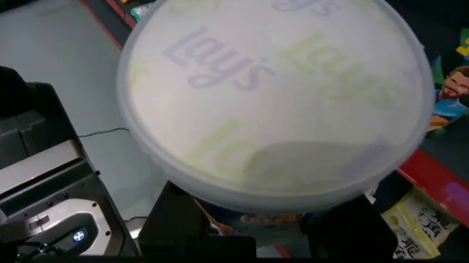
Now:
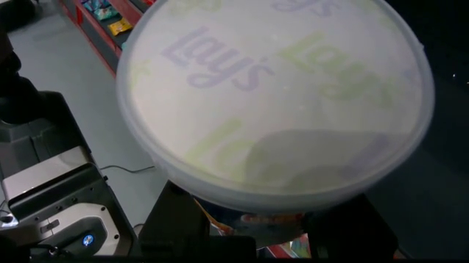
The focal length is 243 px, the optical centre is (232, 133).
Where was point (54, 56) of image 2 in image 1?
[63, 30]
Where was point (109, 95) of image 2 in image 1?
[116, 67]
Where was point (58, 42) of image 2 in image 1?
[67, 18]
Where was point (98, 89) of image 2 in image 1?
[106, 62]
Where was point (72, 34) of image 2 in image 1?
[80, 11]
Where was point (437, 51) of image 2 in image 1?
out of view
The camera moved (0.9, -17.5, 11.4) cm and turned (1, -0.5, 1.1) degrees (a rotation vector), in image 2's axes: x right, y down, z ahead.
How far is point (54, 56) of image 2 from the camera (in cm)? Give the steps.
In image 1: (63, 30)
Lens distortion: small
Without the rotation = (63, 30) rotated by (-1, 0.5, -1.1) degrees = (65, 39)
Parallax in y = 39 - 56 = -17 px
Pixels from centre = 39 - 133 = -94 px
Depth = (focal length * move down - pixels from centre * move ahead) / parallax = (243 * (-17.5) - (-94) * 11.4) / (-17) = (-4252.5 - (-1071.6)) / (-17) = -3180.9 / (-17) = 187.1 cm
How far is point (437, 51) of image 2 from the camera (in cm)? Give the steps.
In image 1: out of view, so can't triangulate
Depth: about 37.8 cm
